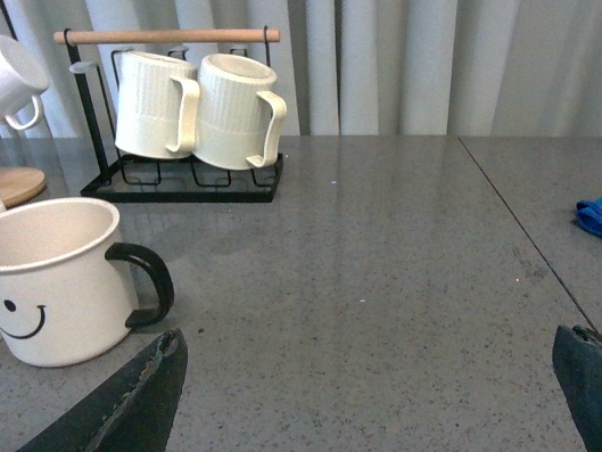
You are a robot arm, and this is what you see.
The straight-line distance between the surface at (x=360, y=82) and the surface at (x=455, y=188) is 25.9 centimetres.
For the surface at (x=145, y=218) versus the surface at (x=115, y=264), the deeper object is the surface at (x=145, y=218).
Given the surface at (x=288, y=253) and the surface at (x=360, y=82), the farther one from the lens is the surface at (x=360, y=82).
